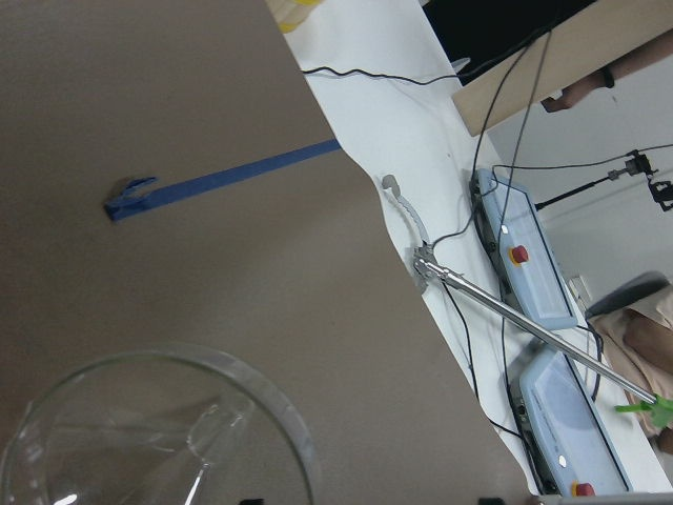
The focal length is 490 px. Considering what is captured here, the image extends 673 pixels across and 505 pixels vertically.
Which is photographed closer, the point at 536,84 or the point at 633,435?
the point at 536,84

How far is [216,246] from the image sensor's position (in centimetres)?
28.7

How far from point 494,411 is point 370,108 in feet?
1.49

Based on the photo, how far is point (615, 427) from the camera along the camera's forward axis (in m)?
0.96

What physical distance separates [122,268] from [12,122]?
8.4 centimetres

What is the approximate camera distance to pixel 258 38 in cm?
39.0

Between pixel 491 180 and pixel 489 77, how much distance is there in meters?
0.20

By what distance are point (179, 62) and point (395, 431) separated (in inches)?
11.33

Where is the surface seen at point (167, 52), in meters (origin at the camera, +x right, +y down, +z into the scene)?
(-0.109, -0.131, 0.314)

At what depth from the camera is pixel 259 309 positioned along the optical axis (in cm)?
29.3

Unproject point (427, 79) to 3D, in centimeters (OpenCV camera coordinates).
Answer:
(16.6, -32.3, 89.9)

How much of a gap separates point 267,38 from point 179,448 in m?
0.32

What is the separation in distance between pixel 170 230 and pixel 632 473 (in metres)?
1.04

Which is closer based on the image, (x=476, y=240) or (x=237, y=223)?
(x=237, y=223)

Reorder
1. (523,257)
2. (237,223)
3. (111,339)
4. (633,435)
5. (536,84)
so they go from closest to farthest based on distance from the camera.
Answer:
(111,339) → (237,223) → (523,257) → (536,84) → (633,435)

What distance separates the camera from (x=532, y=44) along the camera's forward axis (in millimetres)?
846

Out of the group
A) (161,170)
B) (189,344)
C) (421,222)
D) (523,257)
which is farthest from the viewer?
(523,257)

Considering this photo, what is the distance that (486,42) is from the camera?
1.22 meters

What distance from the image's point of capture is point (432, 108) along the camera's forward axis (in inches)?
34.32

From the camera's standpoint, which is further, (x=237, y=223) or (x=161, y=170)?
(x=237, y=223)

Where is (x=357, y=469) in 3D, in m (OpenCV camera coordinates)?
(0.012, 0.133, 0.304)

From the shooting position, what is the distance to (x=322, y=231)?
361mm

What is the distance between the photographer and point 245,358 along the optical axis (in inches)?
10.80
